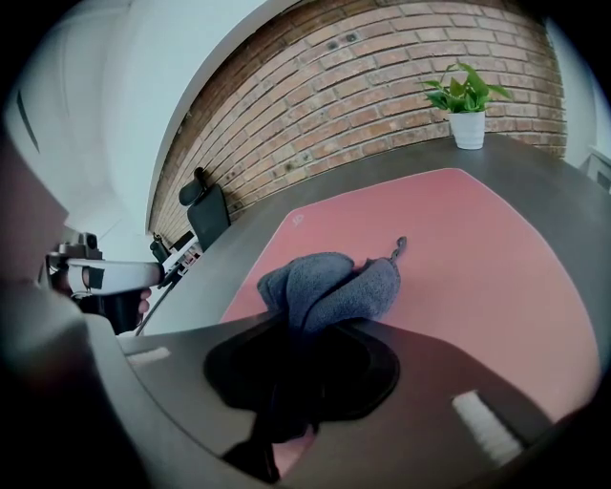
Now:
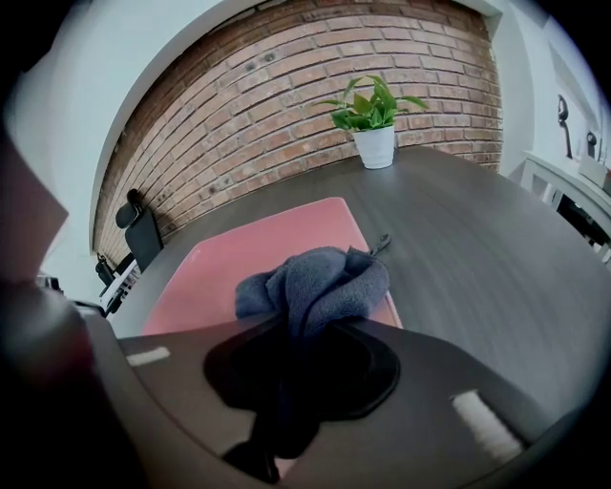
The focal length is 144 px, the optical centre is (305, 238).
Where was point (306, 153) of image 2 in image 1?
[393, 131]
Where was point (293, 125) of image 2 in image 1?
[380, 103]
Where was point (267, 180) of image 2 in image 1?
[350, 157]
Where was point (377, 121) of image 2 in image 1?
[470, 105]
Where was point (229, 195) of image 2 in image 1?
[307, 172]
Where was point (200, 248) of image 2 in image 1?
[298, 213]
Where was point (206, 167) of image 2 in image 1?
[285, 143]
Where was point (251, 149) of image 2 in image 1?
[336, 125]
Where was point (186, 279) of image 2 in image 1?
[297, 239]
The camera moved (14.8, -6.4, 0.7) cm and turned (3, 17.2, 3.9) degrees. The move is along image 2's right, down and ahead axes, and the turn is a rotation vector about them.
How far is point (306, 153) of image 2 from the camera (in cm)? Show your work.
Same point in image 1: (393, 131)
Lens distortion: too large to triangulate
Depth ≈ 48.3 cm
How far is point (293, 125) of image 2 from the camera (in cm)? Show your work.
Same point in image 1: (380, 103)
Lens distortion: too large to triangulate
Depth ≈ 42.4 cm
